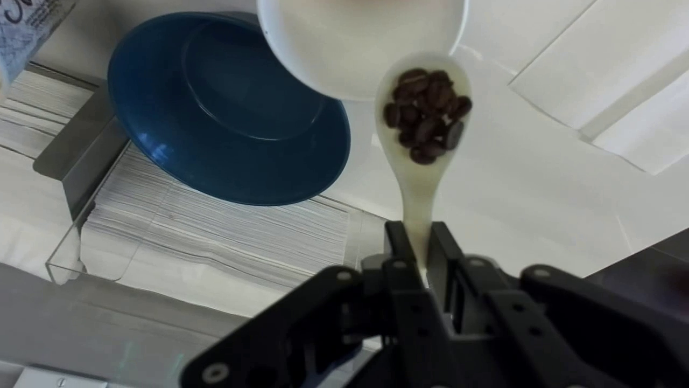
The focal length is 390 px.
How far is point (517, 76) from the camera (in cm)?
30.3
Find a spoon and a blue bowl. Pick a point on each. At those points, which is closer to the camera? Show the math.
Spoon: at (420, 177), depth ≈ 16.3 cm
Blue bowl: at (235, 128), depth ≈ 36.3 cm
Depths: 16.3 < 36.3
Answer: spoon
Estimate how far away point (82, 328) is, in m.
0.380
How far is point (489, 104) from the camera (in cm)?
32.5
